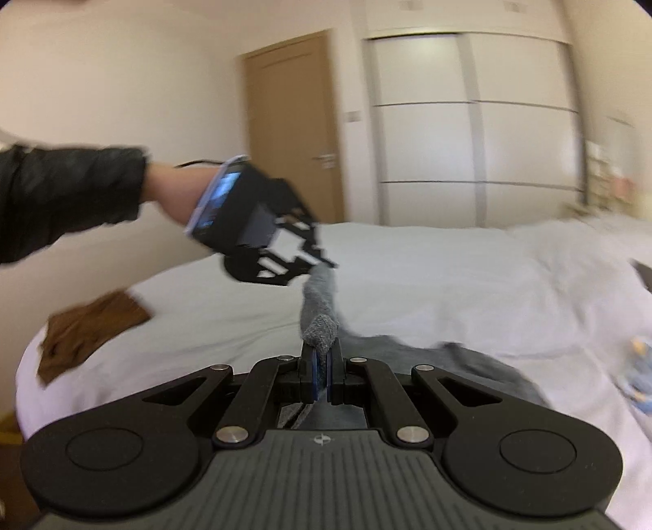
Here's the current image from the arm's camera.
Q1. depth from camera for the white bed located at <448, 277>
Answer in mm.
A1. 792mm.

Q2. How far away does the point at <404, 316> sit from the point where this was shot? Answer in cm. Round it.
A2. 62cm.

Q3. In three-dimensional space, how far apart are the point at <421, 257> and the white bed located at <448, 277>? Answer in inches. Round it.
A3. 8in.

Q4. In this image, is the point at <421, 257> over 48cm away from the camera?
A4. Yep.

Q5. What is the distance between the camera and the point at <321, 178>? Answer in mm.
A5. 2574mm.

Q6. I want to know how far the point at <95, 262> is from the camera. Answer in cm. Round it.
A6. 148cm.

